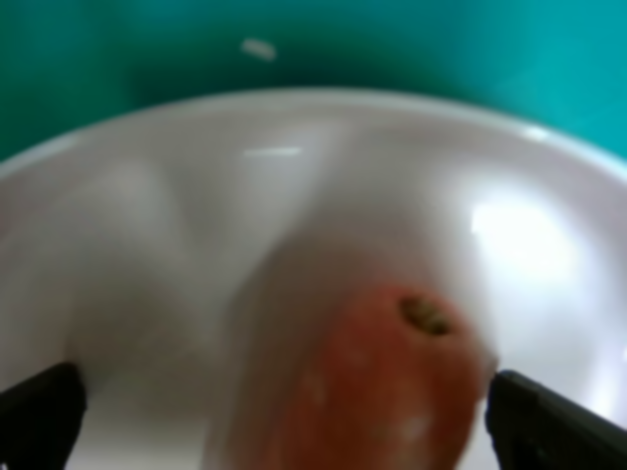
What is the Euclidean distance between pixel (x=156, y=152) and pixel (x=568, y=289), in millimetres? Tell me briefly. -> Just about 85 mm.
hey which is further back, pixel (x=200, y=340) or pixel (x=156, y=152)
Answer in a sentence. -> Pixel (x=200, y=340) is deeper.
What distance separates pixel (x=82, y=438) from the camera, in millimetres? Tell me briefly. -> Approximately 101 mm.
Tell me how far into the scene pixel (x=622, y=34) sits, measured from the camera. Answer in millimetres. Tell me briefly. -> Close to 71 mm.
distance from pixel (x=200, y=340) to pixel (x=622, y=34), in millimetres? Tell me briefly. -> 94 mm
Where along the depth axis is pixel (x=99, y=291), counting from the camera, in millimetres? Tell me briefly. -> Estimated at 82 mm.
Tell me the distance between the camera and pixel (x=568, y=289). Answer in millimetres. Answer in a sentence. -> The camera is 90 mm from pixel (x=568, y=289).
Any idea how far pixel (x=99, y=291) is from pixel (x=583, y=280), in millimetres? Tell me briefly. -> Around 97 mm.
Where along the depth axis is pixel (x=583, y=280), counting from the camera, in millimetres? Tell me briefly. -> About 88 mm.
